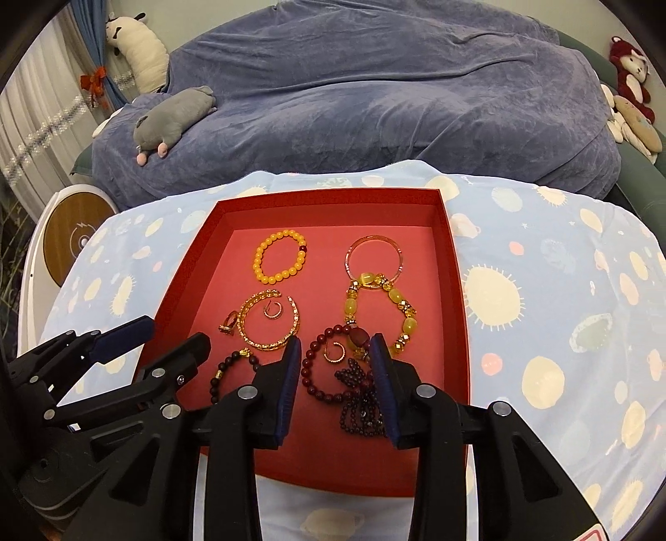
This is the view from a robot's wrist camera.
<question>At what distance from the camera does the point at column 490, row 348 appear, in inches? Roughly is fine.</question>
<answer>~7 in</answer>
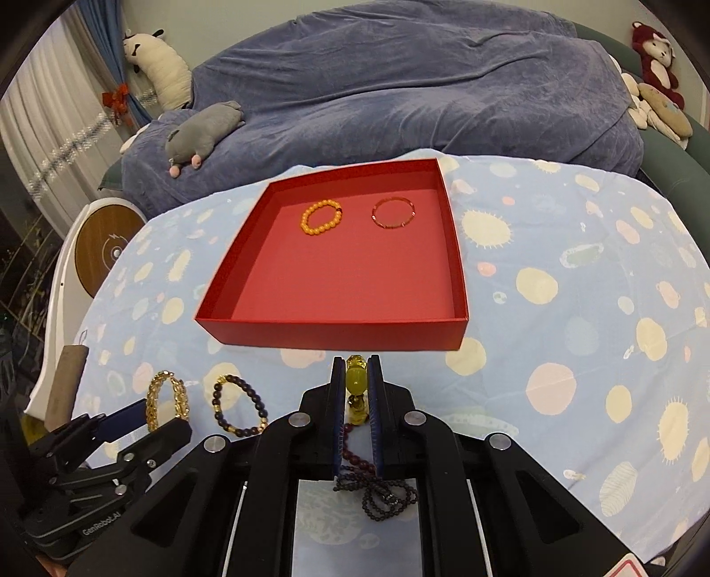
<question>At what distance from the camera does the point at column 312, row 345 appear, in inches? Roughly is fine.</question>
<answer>~9 in</answer>
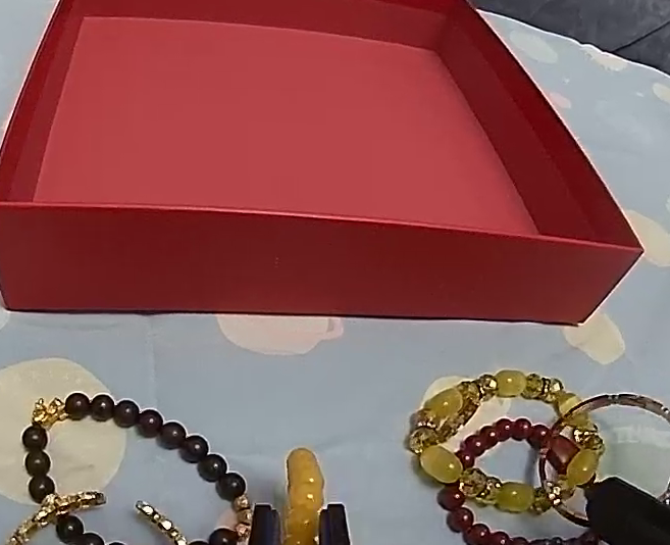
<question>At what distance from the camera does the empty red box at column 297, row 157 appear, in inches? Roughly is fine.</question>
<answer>~12 in</answer>
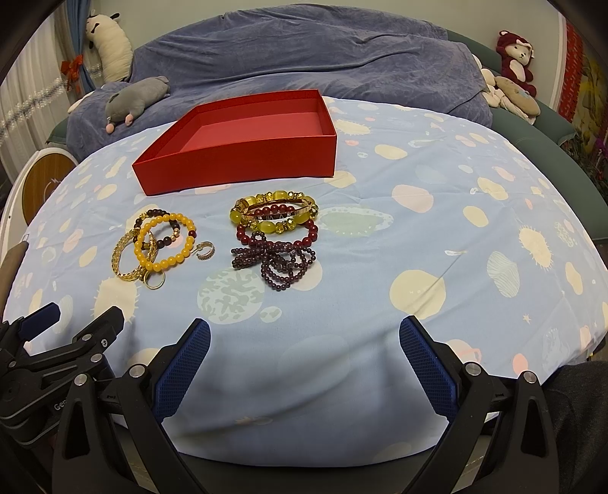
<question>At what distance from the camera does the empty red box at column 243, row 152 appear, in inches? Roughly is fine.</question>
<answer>~9 in</answer>
